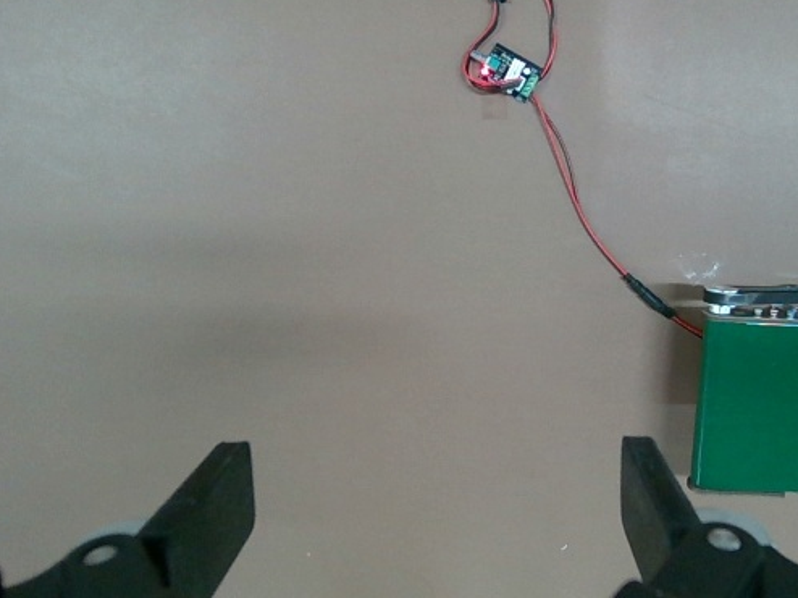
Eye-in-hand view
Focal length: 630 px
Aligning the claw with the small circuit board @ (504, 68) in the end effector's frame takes 32 mm to the right and 160 mm up.
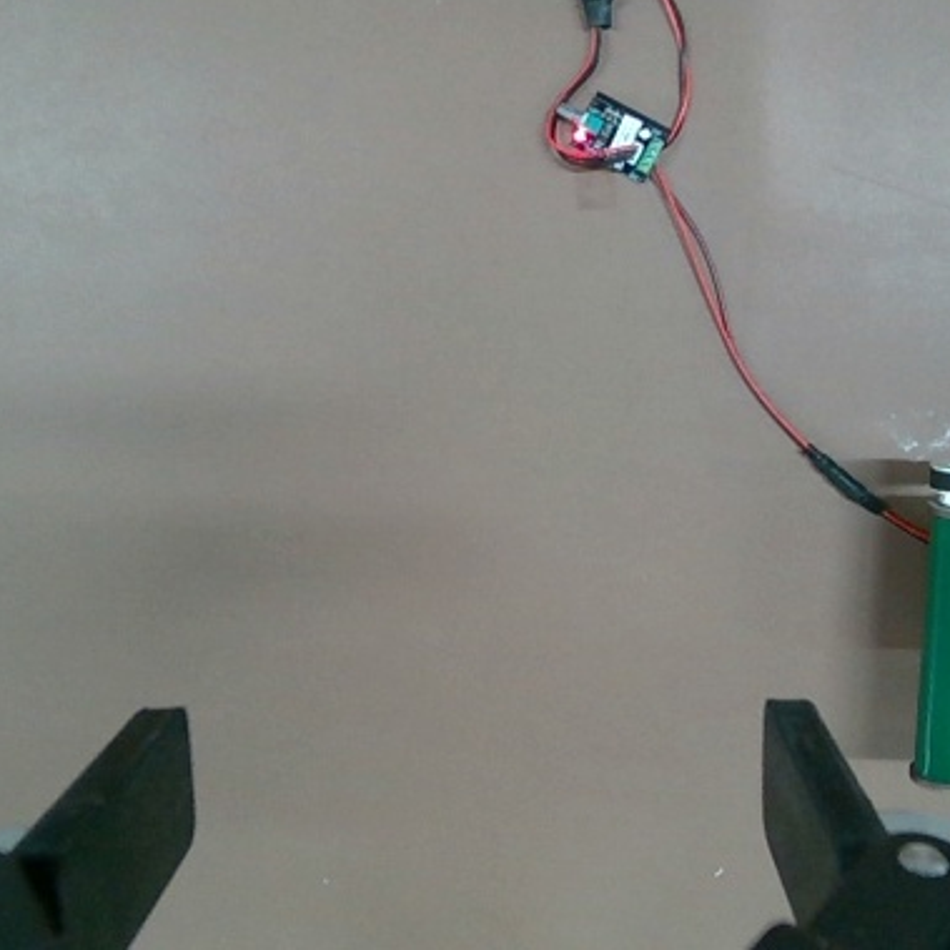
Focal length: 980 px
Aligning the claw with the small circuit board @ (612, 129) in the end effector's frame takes 49 mm to the right and 160 mm up.
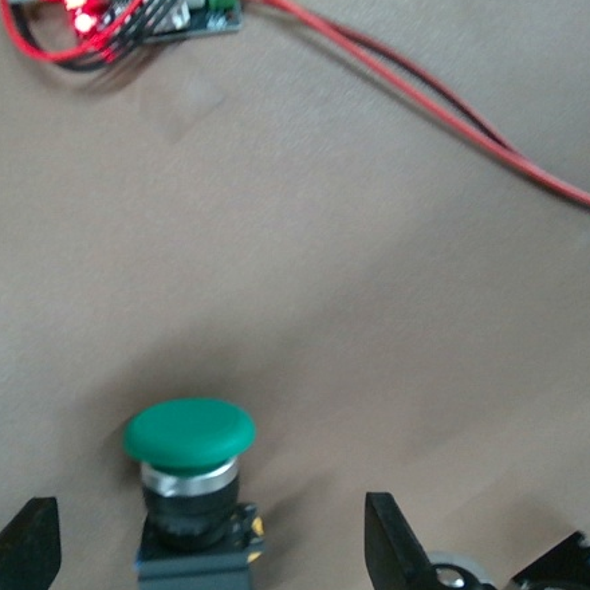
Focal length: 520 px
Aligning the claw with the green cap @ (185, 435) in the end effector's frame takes 8 mm to the left and 28 mm up.
